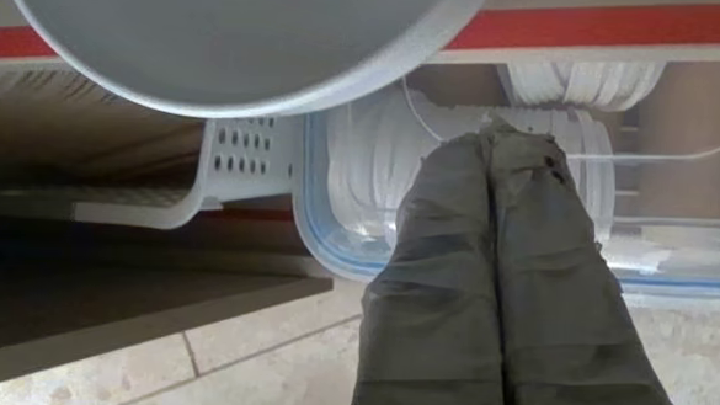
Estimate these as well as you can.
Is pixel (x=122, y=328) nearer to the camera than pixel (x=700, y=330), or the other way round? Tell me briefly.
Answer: Pretty sure it's pixel (x=122, y=328).
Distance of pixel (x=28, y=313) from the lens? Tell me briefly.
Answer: I'd say 0.425 meters.
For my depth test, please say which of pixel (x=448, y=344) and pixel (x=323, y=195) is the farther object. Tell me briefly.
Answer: Pixel (x=323, y=195), by depth.
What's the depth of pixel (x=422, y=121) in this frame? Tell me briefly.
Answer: Looks like 0.410 meters.
